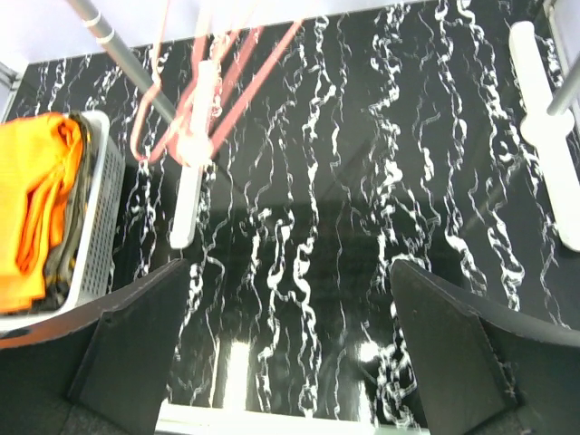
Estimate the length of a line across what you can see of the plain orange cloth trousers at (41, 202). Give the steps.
Real size ≈ 26.0 cm
Edges: (41, 115), (41, 297)
Size in the image = 297 - 115 = 182 px
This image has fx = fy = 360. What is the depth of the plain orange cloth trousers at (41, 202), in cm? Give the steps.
Distance = focal length × real size / size in the image = 360 × 26.0 / 182 = 51.4 cm
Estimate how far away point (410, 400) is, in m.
0.43
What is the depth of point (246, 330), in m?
0.51
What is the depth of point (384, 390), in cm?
44.2
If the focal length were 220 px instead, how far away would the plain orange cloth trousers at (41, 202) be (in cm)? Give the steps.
Distance = focal length × real size / size in the image = 220 × 26.0 / 182 = 31.4 cm
